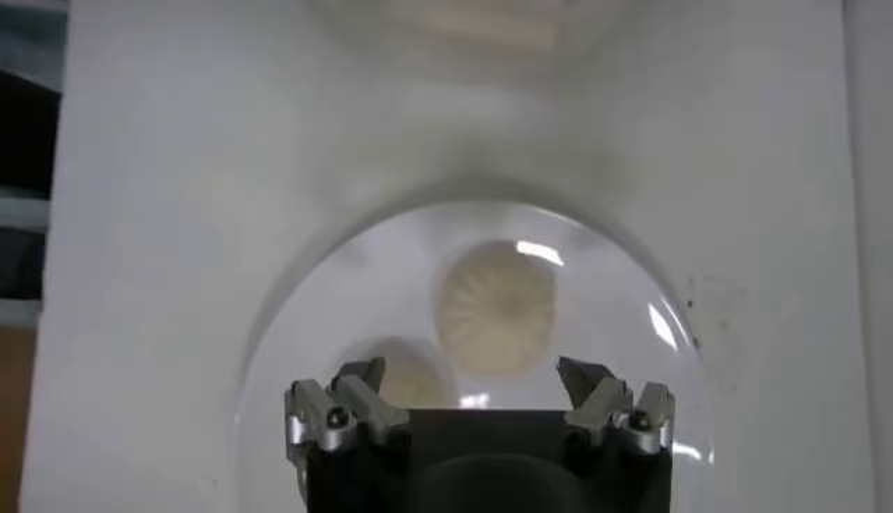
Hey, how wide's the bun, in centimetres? about 7.8 cm
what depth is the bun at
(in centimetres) about 29.9 cm
